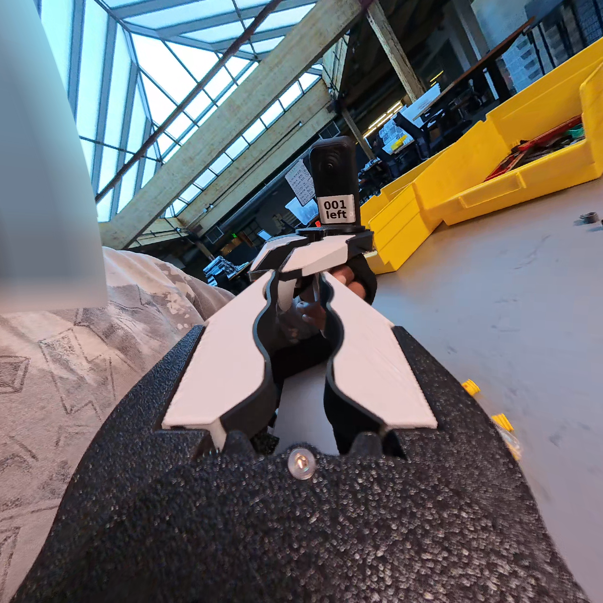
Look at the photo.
Distance to pixel (347, 275) exceeds distance to pixel (548, 475) by how much?
Answer: 0.09 meters
Distance to pixel (464, 16) exceeds distance to pixel (586, 44) by how much?
Answer: 0.97 meters
Distance to pixel (216, 268) exceeds distance to pixel (472, 370) by how much?
Answer: 4.16 meters
Camera distance of pixel (95, 1)?
Answer: 3.69 meters
Tell me how far it is between pixel (95, 1) and pixel (216, 268).
Answer: 4.15 meters
Pixel (464, 16) and pixel (347, 275): distance?
Answer: 6.91 meters
